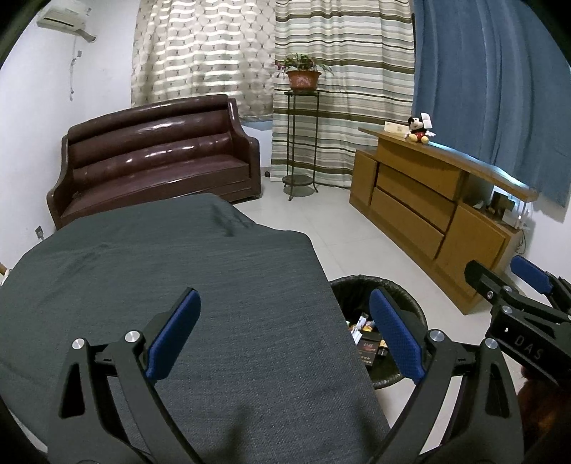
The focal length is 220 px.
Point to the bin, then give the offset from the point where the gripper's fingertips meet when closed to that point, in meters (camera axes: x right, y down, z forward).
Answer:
(403, 296), offset (0.232, 0.095, 0.247)

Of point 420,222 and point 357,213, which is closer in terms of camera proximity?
point 420,222

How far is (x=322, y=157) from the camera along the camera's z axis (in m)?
2.042

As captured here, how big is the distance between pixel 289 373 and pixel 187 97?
239.0cm

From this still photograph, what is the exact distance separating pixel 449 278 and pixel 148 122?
262.3 cm

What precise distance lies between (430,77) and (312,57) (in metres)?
0.942

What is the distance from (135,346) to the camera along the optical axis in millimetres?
57

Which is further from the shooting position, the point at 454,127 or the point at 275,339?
the point at 454,127

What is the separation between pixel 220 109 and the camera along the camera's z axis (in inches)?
75.29

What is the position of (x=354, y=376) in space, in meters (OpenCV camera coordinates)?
(0.067, 0.142, 0.173)

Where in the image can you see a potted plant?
[301, 77]

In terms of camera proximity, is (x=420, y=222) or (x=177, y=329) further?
(x=420, y=222)

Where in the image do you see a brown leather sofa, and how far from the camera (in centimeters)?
[156, 157], 166.2 centimeters

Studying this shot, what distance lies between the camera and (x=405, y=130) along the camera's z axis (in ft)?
3.967

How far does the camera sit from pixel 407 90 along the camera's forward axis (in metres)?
1.415

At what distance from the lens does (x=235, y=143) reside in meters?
1.920

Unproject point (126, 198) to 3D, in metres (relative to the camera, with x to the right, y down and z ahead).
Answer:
(-1.183, -0.244, 1.306)

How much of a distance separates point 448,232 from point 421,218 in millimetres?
203

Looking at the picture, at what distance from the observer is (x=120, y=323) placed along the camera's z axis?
8.03 inches

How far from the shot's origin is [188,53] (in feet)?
4.943
